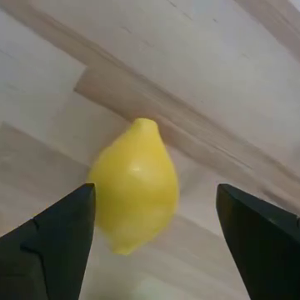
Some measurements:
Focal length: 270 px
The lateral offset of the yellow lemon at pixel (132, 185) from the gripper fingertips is 1.3 cm to the left.
